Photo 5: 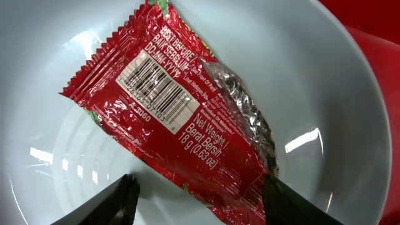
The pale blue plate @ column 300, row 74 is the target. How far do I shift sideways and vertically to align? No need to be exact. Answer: Slide 4 centimetres right and 5 centimetres up.
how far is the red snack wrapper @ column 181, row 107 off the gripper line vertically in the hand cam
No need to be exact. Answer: The red snack wrapper @ column 181, row 107 is 4 centimetres up.
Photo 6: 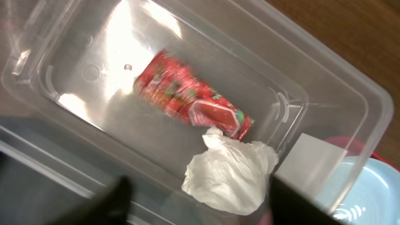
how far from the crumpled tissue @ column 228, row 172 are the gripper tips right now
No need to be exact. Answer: Something like 11 centimetres.
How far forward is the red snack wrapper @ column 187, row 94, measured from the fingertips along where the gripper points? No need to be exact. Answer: 14 centimetres from the fingertips.
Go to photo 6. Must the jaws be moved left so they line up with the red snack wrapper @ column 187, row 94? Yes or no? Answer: yes
